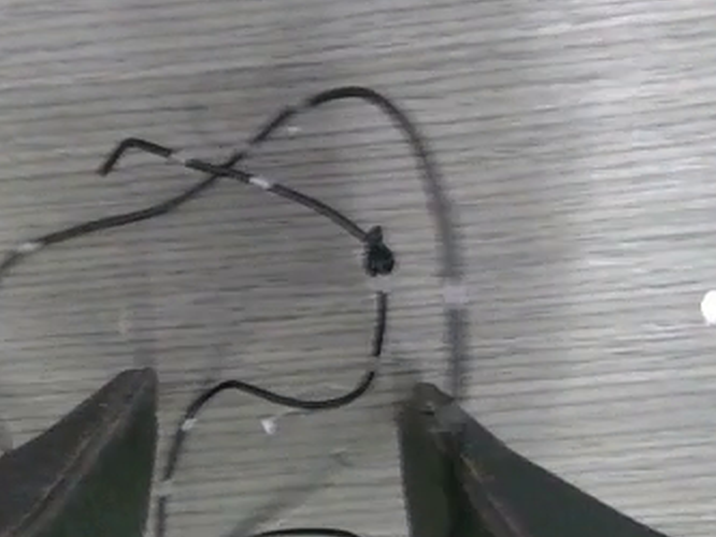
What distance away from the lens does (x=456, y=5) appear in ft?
0.436

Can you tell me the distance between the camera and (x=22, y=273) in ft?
0.463

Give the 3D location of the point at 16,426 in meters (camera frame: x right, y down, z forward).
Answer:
(-0.063, 0.029, 0.149)

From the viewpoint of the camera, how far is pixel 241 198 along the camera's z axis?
0.139 m

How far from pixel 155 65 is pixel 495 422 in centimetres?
8.5

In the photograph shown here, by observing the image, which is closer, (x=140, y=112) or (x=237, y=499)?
(x=140, y=112)

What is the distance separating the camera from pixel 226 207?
0.458 ft

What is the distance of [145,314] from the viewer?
0.144 m

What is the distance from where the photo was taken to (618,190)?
14.2cm

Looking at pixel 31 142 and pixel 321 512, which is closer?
pixel 31 142

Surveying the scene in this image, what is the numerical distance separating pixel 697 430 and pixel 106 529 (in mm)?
106

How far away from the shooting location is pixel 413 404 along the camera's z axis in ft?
0.445

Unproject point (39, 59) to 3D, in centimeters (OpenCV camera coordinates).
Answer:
(-5.1, -3.3, 13.2)

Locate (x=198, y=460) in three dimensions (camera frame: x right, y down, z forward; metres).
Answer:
(-0.029, 0.036, 0.152)

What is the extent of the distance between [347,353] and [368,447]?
19 mm

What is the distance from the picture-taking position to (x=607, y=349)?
0.492ft

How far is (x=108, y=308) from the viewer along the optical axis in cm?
14.4

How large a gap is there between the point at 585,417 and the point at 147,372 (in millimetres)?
79

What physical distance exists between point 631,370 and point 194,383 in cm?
7.7

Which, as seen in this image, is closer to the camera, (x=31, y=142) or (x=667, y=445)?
(x=31, y=142)
